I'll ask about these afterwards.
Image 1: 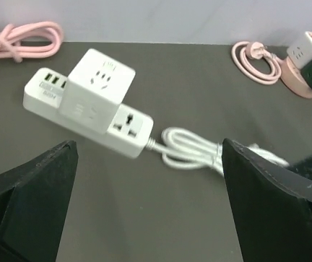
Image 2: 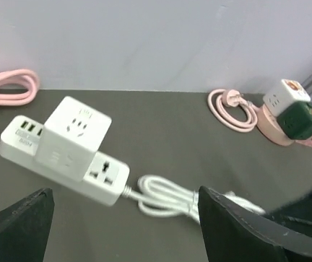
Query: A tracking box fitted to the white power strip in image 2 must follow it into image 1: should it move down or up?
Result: up
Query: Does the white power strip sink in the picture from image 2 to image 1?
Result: no
